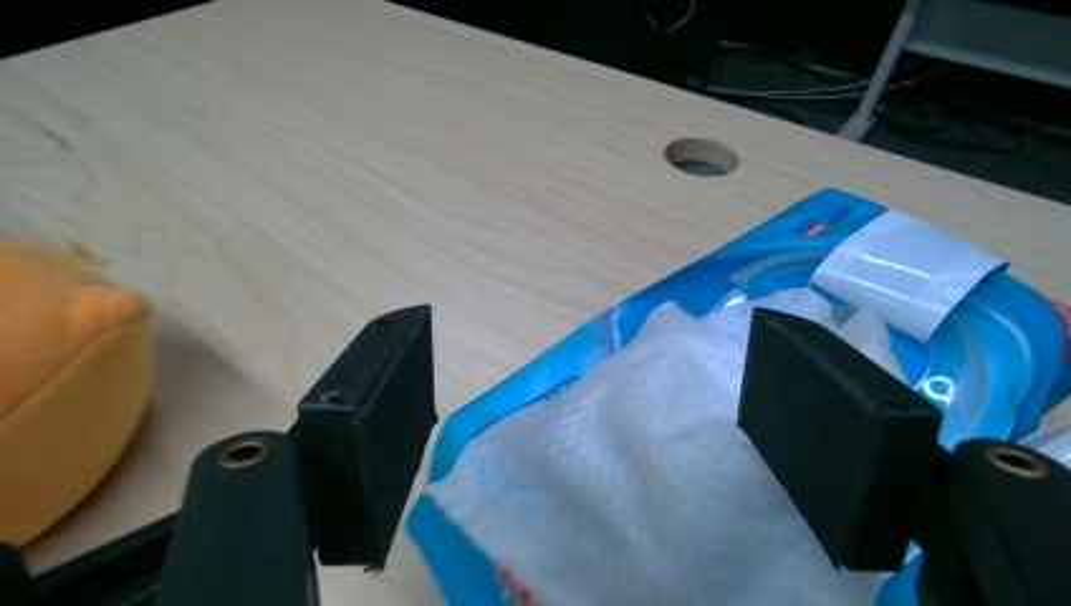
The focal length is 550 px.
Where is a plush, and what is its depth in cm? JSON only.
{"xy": [77, 342], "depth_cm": 16.9}
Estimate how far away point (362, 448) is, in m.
0.066
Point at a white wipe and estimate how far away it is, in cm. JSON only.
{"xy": [615, 496], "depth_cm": 10.6}
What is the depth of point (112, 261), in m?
0.296
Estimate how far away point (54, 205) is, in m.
0.331
